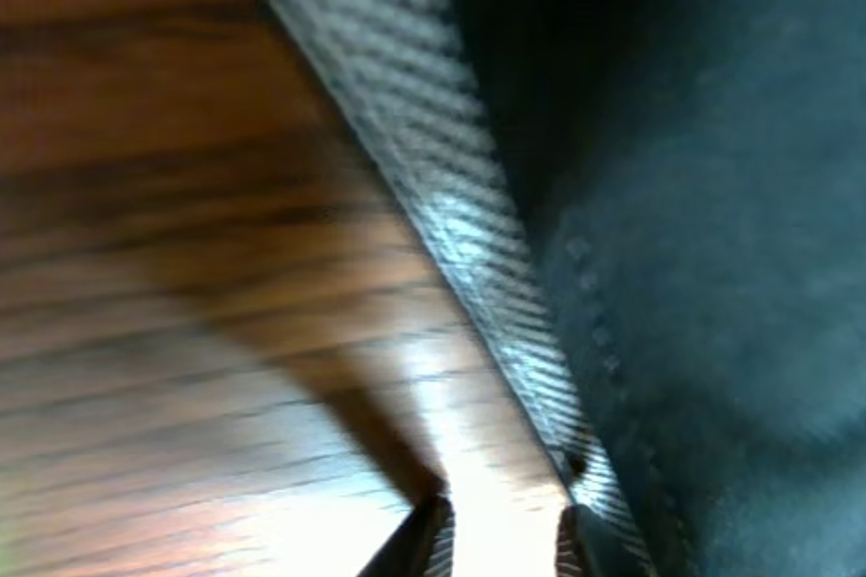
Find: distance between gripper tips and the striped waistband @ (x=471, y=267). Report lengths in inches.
about 2.1 inches

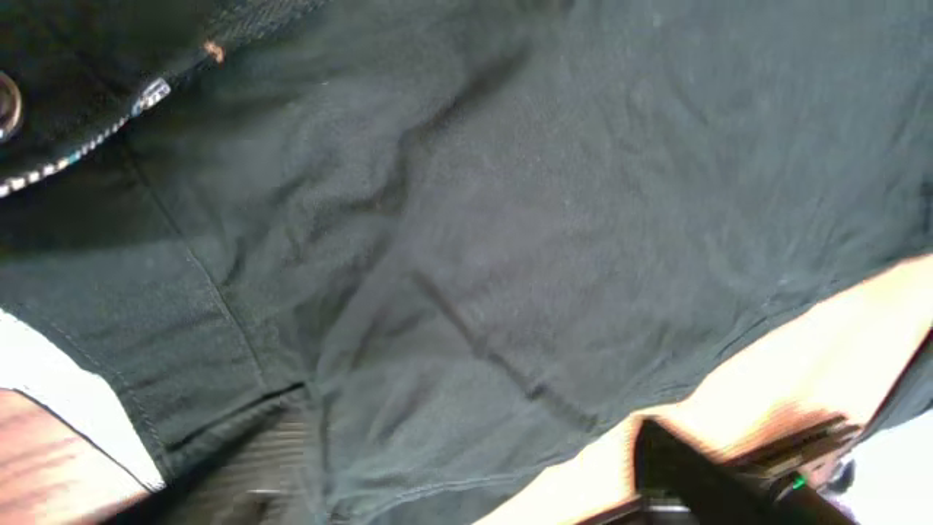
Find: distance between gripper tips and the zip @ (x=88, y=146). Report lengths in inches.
about 4.4 inches

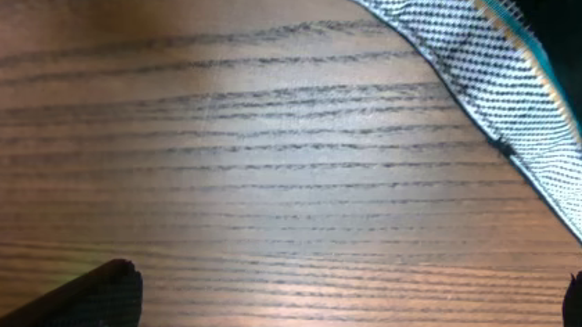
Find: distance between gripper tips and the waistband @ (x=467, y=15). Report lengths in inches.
about 2.7 inches

